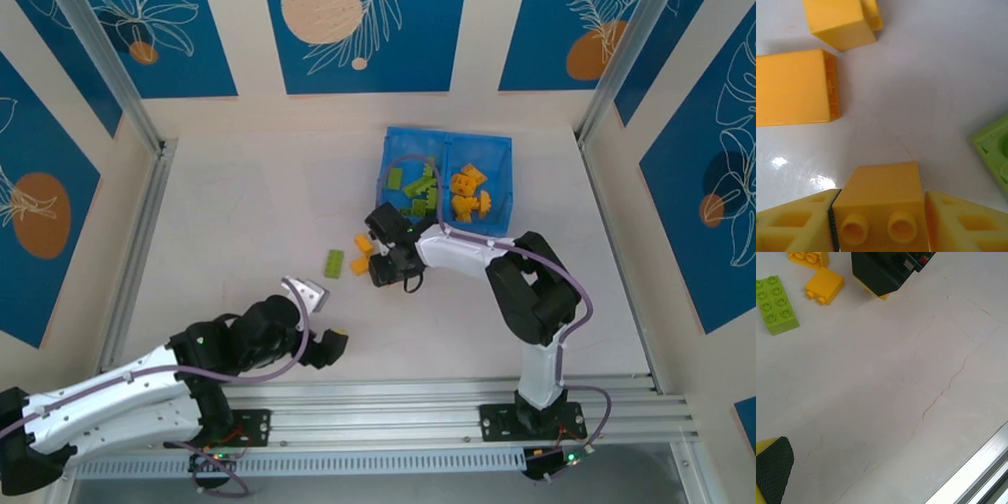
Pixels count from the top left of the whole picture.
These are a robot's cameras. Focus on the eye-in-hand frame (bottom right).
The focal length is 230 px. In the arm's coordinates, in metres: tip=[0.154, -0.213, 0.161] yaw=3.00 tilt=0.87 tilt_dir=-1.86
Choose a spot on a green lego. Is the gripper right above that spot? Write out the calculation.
Green lego: pixel (774, 304)
Where the gripper would land: (875, 456)
Error right in the image ≈ -0.116 m
Error up in the image ≈ 0.156 m
Image right, in the arm's axes = (cos(yaw), sin(yaw)) = (cos(3.00), sin(3.00)) = (-0.990, 0.141)
Image up, in the arm's axes = (-sin(yaw), cos(yaw)) = (-0.141, -0.990)
Move = error right × image right + error up × image up = -0.116 × (-0.990, 0.141) + 0.156 × (-0.141, -0.990) = (0.093, -0.171) m
New position = tip + move = (0.154, -0.213) + (0.093, -0.171) = (0.247, -0.384) m
Length of the move = √(0.093² + (-0.171)²) = 0.195 m
Lined up (within 0.02 m)? 0.195 ≥ 0.02, so no
